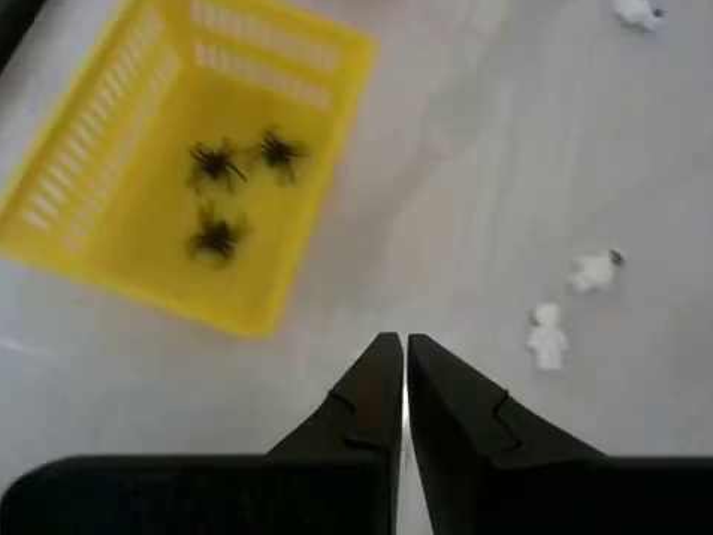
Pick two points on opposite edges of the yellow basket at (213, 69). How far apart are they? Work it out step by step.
Physical size: about 11.2 cm
Edges: (63, 100), (323, 194)
Size in pixels = sqrt((323 - 63)^2 + (194 - 100)^2) = 276 px
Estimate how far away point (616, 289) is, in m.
0.28
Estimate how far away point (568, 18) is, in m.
0.33
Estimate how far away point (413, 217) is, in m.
0.27
